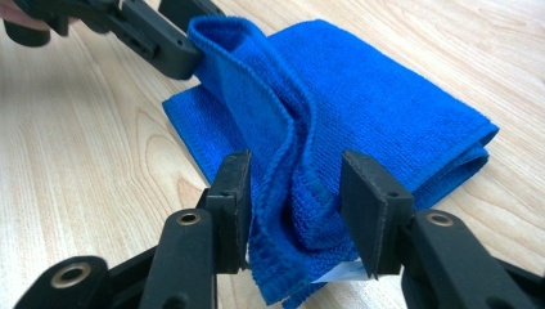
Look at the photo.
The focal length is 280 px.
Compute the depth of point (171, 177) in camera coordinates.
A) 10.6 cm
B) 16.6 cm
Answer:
B
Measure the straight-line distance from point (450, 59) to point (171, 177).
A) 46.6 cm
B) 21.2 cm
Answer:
B
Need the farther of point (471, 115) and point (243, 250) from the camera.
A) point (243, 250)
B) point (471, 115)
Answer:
B
